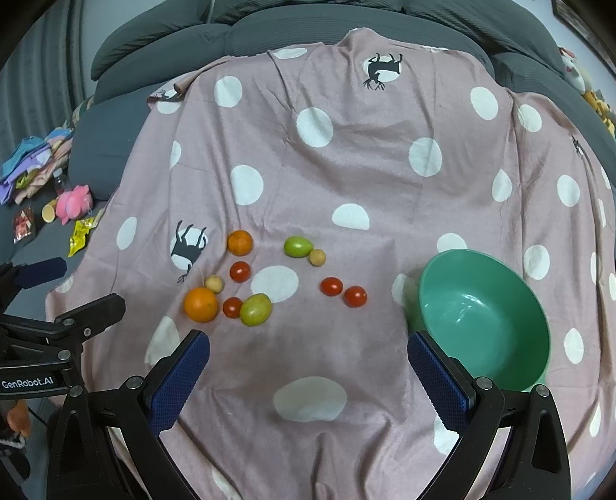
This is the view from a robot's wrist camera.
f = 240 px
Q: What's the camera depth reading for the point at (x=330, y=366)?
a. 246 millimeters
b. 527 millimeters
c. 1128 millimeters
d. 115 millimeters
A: a
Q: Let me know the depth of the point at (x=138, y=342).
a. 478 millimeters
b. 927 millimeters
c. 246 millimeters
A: c
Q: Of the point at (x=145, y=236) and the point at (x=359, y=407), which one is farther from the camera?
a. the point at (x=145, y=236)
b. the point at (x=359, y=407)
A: a
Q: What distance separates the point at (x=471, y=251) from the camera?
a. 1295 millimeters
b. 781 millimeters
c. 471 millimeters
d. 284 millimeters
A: d
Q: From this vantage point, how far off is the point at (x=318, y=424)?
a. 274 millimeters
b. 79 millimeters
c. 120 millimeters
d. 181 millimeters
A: d
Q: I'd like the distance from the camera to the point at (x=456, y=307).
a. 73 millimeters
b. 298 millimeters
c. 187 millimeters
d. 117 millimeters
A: b
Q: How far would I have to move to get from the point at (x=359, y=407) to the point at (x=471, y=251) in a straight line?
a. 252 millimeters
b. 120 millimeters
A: a
